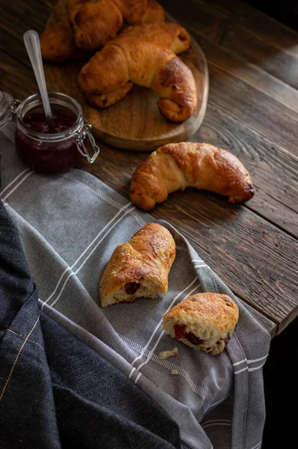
**Question:** What is the length of the golden baked croissant located at (189, 173) at its widest or tallest, whichever is longer? Use centimetres. Roughly is fine.
**Answer:** 13cm.

**Question:** width of the metal wire clasp? Use centimetres. Roughly is fine.
**Answer:** 2cm.

**Question:** Given the halved pastry located at (138, 266) and the metal wire clasp, return the one farther from the camera.
**Answer:** The metal wire clasp.

**Question:** What would the halved pastry located at (138, 266) measure tip to tip? Use centimetres. Roughly is fine.
**Answer:** 10cm.

**Question:** Not the length, the width: how wide is the red jam in jar located at (52, 134)? Use centimetres. Roughly is fine.
**Answer:** 9cm.

**Question:** Quick one: is the halved pastry located at (138, 266) under 10cm wide?
**Answer:** Yes.

